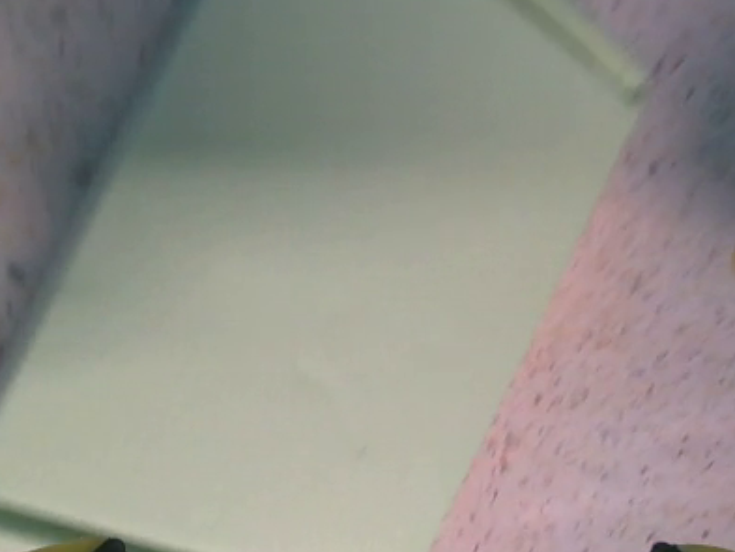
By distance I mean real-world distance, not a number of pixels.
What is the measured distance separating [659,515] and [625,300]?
8.6 cm

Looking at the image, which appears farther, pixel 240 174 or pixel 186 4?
pixel 186 4

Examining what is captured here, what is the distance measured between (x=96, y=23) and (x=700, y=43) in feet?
0.604

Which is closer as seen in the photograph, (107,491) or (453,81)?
(107,491)

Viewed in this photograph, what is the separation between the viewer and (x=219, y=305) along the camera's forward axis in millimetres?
148

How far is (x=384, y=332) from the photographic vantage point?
0.163 m

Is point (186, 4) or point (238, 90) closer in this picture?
point (238, 90)

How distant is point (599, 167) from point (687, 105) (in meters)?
0.082

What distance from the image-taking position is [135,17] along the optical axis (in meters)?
0.170

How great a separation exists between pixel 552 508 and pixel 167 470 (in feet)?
0.475

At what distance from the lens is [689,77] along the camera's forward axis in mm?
237

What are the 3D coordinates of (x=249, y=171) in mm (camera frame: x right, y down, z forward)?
(-24, -21, 148)

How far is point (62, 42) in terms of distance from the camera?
165 mm

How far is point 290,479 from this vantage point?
15.8 cm

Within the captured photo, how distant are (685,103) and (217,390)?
18.0 centimetres

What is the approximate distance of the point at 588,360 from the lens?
23.7cm

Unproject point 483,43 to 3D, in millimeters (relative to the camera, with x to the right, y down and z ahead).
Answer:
(26, -51, 164)

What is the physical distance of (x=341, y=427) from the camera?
0.161 metres

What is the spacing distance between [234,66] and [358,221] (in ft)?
0.131

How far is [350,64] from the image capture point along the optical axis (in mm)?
153

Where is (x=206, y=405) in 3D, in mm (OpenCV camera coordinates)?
(-33, 26, 148)
